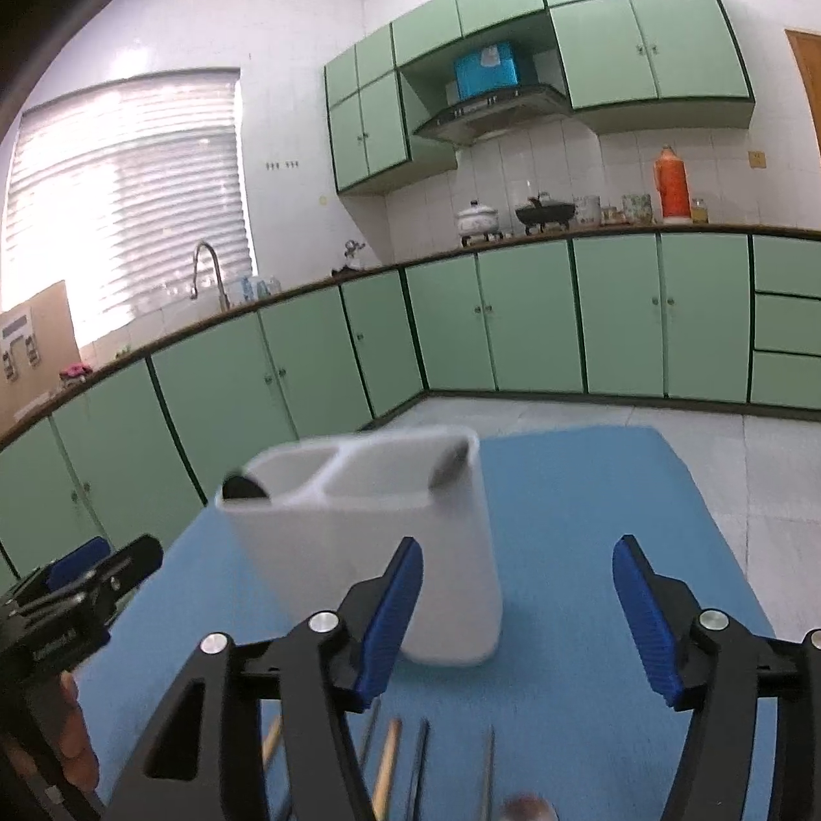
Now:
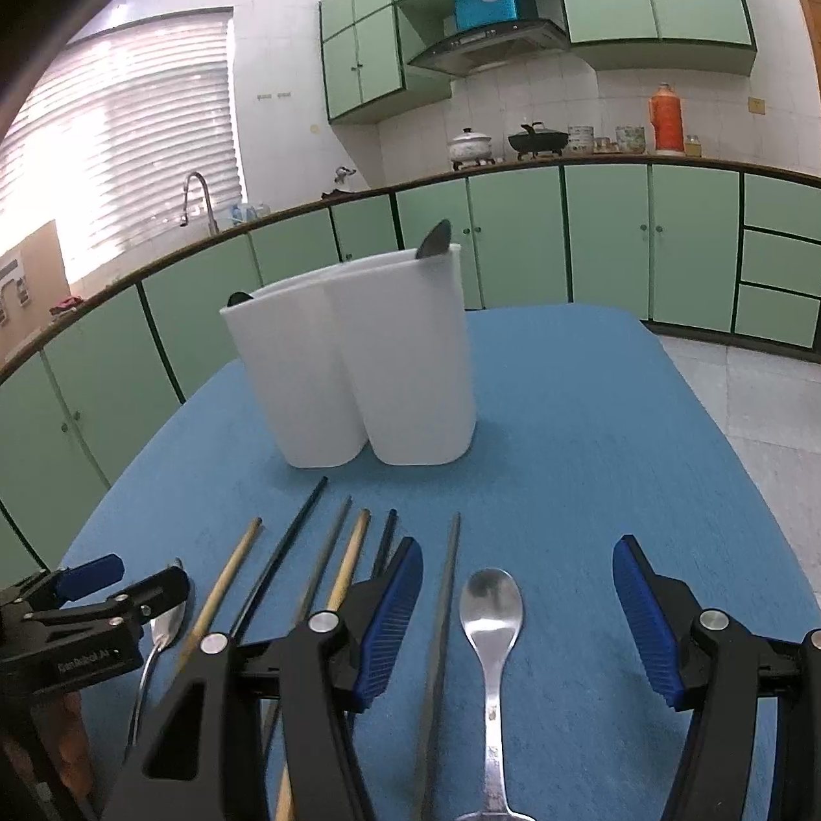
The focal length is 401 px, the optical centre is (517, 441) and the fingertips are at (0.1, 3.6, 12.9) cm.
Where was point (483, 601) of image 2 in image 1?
out of view
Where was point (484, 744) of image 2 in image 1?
out of view
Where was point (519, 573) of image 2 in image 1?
[555, 795]
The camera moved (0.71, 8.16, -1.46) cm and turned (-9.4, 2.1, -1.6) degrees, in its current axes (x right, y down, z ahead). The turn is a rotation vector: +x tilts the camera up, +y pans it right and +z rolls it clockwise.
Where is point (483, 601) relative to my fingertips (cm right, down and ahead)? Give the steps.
Match in image 1: out of view, so can't triangulate
Depth ≈ 15.8 cm
Right of the camera ≈ -1.4 cm
Down from the camera ≈ 6.7 cm
Offset = (right, down, depth) − fingertips = (-1.4, 6.7, 15.8) − (0.1, 3.6, 12.9) = (-1.5, 3.1, 2.9) cm
Is that point where the fingertips would close? no
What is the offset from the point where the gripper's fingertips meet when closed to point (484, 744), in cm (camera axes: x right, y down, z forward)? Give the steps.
Match in image 1: out of view, so can't triangulate
Depth ≈ 11.1 cm
Right of the camera ≈ -1.2 cm
Down from the camera ≈ 10.7 cm
Offset = (right, down, depth) − fingertips = (-1.2, 10.7, 11.1) − (0.1, 3.6, 12.9) = (-1.3, 7.1, -1.8) cm
Is that point where the fingertips would close? no
